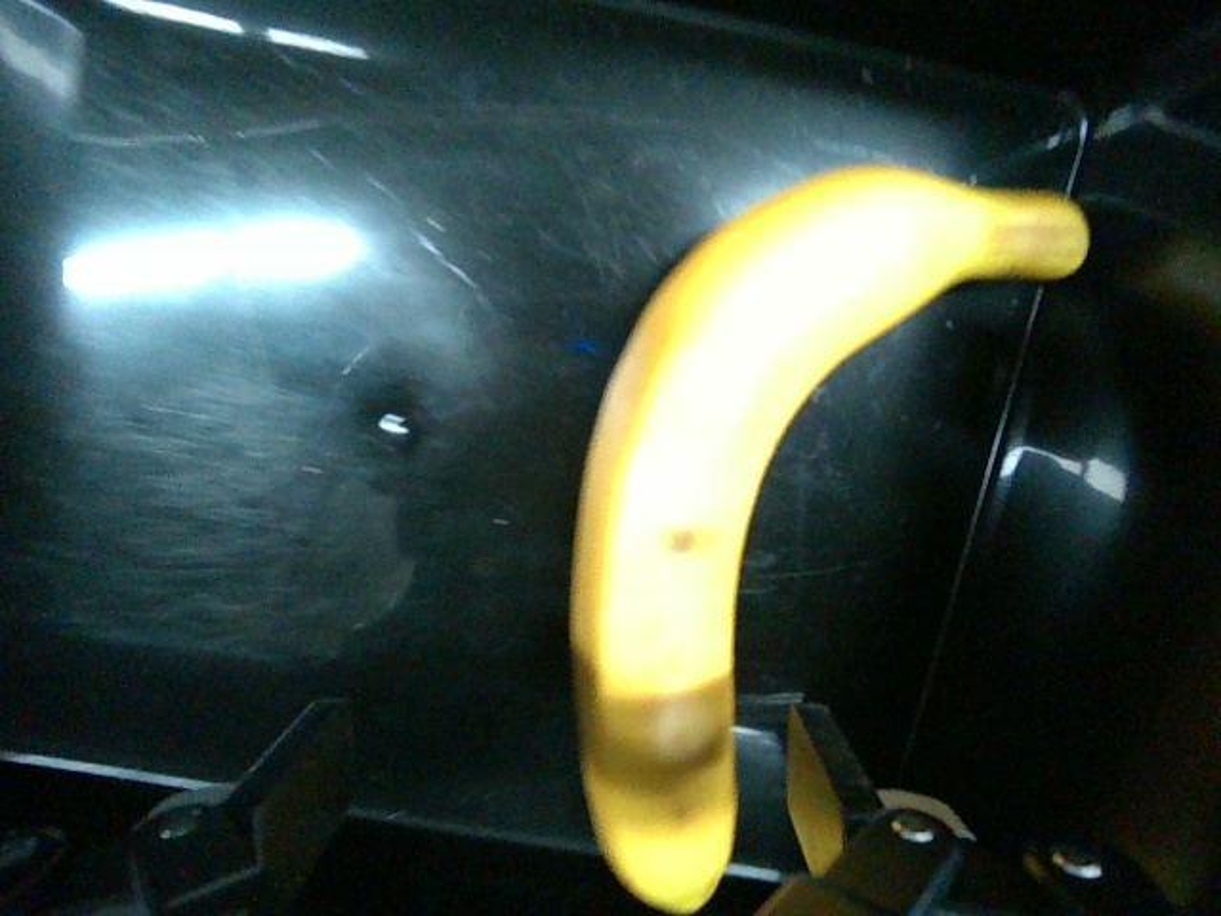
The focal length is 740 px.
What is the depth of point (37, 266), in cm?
17.8
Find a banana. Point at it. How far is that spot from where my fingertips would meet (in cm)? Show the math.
Where the fingertips would meet: pixel (570, 745), depth: about 16.4 cm
Banana: pixel (745, 439), depth: about 14.8 cm
Forward = object depth - fingertip depth = 14.8 - 16.4 = -1.6 cm
Right of the fingertips: about 3.6 cm
Down from the fingertips: about -6.7 cm
Distance = sqrt(forward^2 + right^2 + down^2) = sqrt((-1.6)^2 + 3.6^2 + (-6.7)^2) = 7.8 cm
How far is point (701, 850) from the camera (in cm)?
16.7
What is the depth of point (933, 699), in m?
0.199
